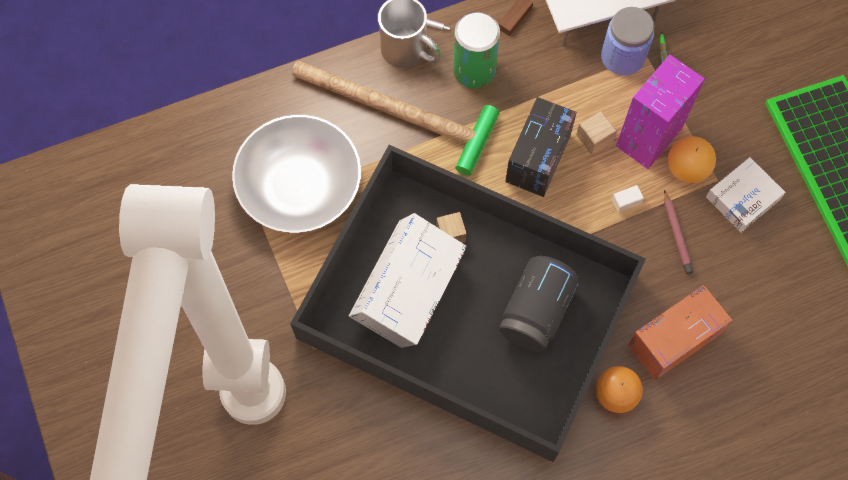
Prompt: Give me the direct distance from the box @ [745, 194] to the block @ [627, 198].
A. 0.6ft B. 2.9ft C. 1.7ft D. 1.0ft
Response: A

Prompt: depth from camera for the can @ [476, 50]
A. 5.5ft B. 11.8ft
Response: A

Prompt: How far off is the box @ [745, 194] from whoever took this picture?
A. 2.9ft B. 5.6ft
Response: B

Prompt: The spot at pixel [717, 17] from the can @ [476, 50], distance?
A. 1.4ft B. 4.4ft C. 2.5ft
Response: A

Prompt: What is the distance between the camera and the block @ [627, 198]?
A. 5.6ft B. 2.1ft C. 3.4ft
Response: A

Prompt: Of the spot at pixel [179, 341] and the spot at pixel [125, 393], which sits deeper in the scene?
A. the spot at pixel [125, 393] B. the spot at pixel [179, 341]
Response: B

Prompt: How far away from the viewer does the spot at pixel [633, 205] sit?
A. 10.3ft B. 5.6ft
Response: B

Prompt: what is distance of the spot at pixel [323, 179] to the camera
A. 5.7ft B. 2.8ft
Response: A

